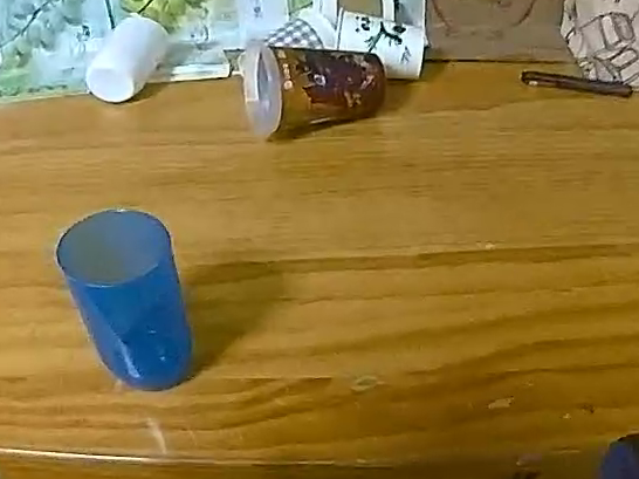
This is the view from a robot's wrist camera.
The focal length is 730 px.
Does the blue cup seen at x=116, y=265 appear somewhere other than right of the photo's centre?
1: no
2: yes
-> 2
From which side should air be blown at the blue cup to move it away from the photo's middle, left or right?
1: right
2: left
-> 1
